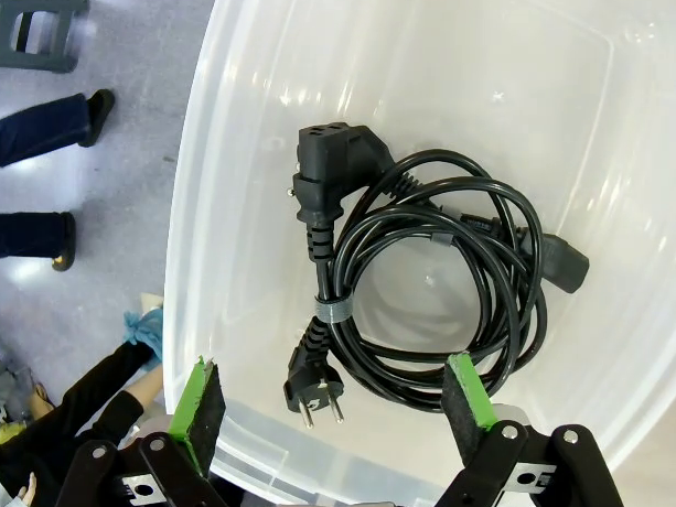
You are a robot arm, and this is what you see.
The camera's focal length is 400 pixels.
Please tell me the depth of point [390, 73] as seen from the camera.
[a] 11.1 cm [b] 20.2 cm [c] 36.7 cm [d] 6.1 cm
[b]
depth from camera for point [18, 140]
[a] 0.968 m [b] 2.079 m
[a]
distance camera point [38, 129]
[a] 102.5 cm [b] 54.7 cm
[a]
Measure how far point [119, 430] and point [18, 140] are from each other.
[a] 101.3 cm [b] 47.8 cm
[a]
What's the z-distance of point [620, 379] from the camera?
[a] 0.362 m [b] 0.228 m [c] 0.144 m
[b]
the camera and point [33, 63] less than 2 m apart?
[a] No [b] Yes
[b]
